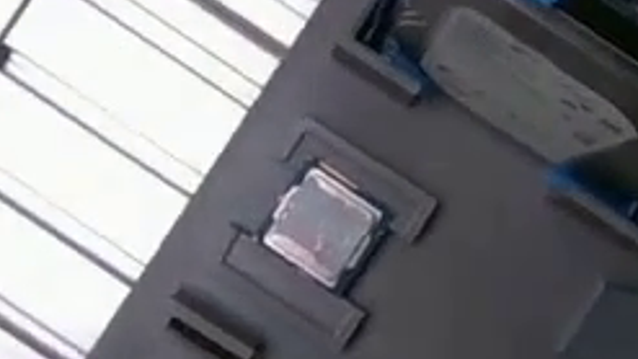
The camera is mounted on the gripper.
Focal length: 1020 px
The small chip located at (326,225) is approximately 3.5 cm in width.
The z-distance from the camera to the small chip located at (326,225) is 35.6 cm.
